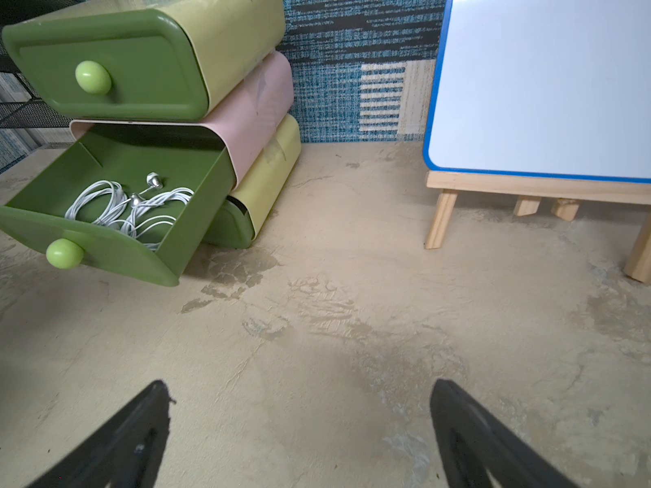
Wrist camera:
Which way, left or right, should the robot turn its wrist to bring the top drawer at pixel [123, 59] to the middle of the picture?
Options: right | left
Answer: left
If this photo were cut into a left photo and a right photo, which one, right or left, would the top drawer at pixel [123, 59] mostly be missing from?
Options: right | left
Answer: right
